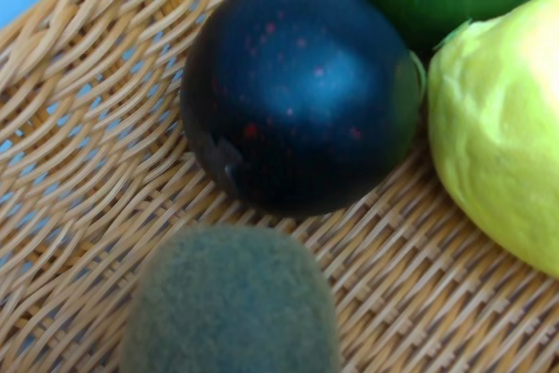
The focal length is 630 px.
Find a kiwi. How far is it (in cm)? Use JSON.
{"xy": [228, 362], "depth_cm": 13.3}
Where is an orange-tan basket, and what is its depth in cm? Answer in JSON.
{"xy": [22, 237], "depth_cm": 17.3}
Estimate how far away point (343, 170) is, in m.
0.153
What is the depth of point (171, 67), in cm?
18.1
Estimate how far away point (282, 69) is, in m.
0.143
